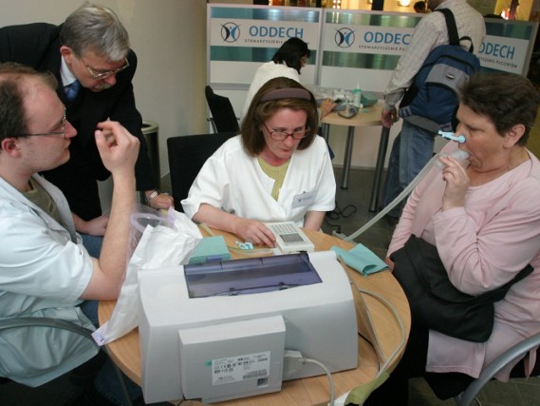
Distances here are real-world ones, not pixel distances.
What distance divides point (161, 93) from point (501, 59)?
9.90 feet

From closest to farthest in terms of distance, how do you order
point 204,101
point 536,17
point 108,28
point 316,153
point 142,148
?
point 108,28, point 316,153, point 142,148, point 204,101, point 536,17

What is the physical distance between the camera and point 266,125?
161 cm

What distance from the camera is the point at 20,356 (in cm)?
117

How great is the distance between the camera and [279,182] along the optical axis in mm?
1704

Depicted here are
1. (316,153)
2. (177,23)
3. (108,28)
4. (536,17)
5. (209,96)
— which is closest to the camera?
(108,28)

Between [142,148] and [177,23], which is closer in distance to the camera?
[142,148]

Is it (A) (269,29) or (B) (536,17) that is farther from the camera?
(B) (536,17)

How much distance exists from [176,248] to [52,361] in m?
0.61

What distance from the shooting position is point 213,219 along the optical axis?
1.57 m

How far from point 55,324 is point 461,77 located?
2515mm

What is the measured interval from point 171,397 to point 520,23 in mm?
4068

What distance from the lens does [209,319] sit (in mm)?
741

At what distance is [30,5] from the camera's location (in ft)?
7.12

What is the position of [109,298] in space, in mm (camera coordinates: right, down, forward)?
(-418, 247, 1113)

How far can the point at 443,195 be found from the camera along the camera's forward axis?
136 centimetres

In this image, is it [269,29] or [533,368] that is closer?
[533,368]

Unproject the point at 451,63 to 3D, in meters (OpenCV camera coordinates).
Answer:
(1.10, -0.85, 2.65)

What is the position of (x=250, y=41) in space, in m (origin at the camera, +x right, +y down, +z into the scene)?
(-0.19, -1.51, 4.03)

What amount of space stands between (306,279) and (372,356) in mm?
296

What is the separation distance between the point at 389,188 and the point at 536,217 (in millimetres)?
2360

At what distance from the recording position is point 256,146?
66.1 inches

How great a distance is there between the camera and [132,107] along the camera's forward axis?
1997mm
